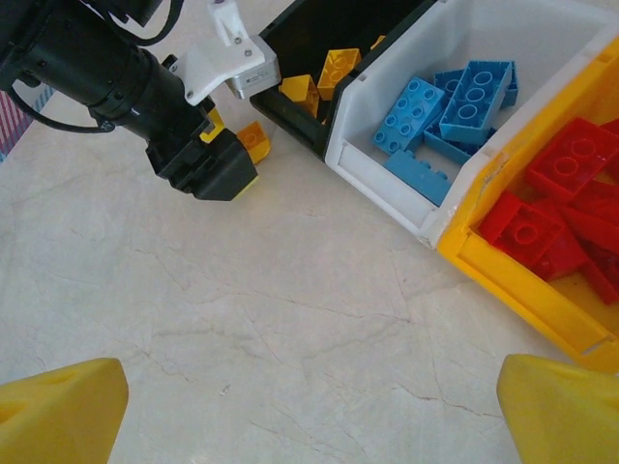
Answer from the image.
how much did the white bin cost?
Can't tell the price of the white bin from a photo.
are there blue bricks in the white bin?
Yes, there are.
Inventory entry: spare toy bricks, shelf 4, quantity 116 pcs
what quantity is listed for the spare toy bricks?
The entry lists 116 pcs.
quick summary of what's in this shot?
A black robot arm is over a pale marbled surface next to black, white and yellow-orange bins holding toy bricks, with two yellow gripper fingertips at the bottom corners.
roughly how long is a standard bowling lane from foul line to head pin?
It's about 18.3 m (60 ft) from the foul line to the head pin.
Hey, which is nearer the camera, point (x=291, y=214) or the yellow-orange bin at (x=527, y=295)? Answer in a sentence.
The yellow-orange bin at (x=527, y=295) is closest.
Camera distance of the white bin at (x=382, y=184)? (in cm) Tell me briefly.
Around 28.8cm.
